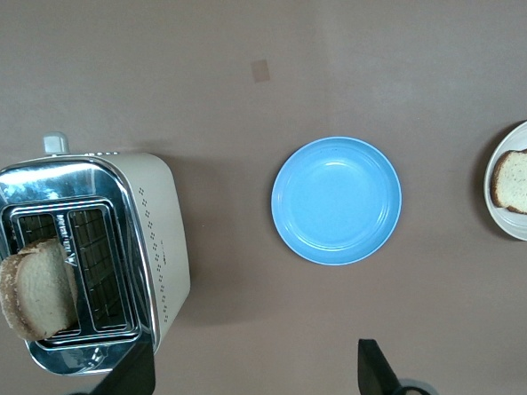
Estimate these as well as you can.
<question>The blue plate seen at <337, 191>, left of the hand or right of it?</question>
<answer>Right.</answer>
<question>How much up-down offset separates the toaster from the TCP's approach line in the tool frame? Answer in metres.</question>
<answer>Up 0.054 m.</answer>
<question>Tell me whether the toaster is left or right of the end effector.</question>
<answer>Left.</answer>
<question>distance left right from fingers to the slice seen at <35, 279>? Answer in metres.</question>
<answer>Left 0.239 m.</answer>
